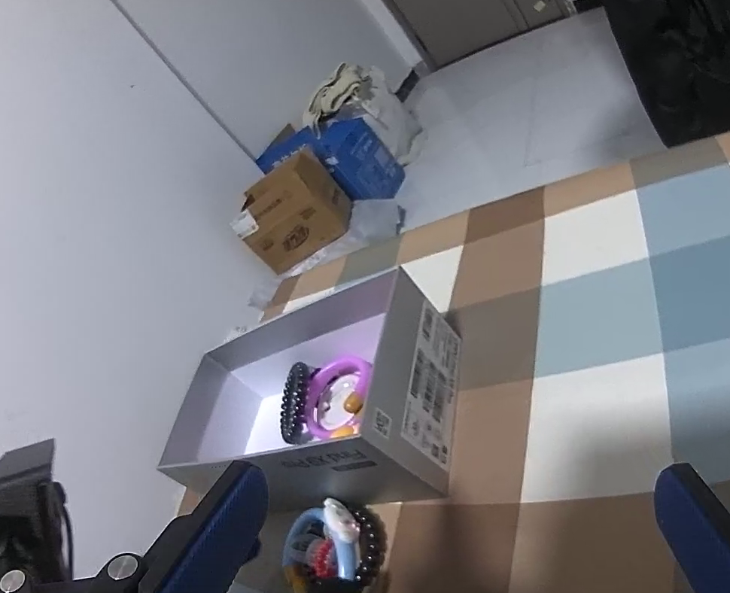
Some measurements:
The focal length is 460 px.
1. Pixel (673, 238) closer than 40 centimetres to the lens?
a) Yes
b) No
a
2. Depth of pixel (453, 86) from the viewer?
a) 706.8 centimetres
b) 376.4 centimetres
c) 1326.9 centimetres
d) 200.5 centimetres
d
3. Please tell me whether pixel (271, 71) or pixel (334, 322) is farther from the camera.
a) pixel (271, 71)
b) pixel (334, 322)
a
